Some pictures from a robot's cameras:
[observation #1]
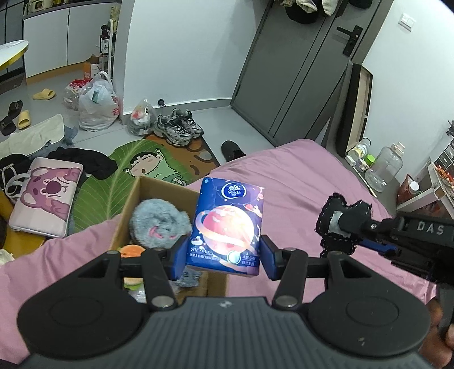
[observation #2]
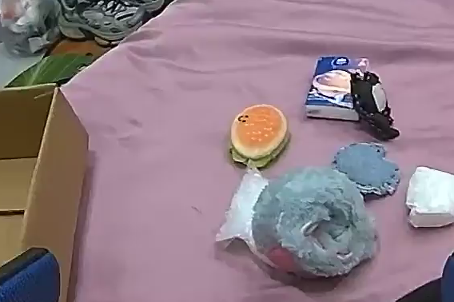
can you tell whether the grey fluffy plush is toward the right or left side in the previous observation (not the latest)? left
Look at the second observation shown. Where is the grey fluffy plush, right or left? right
